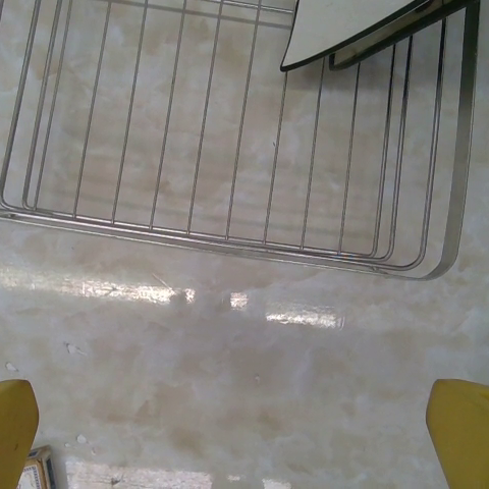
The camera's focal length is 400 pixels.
Question: How would you describe where the dish rack located at x=459, y=153 is, relative to the fingers, on all three gripper axes? Measure in cm. Roughly is fine. Format: JSON Positive means left and down and forward.
Answer: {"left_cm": -15, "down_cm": -2, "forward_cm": 18}

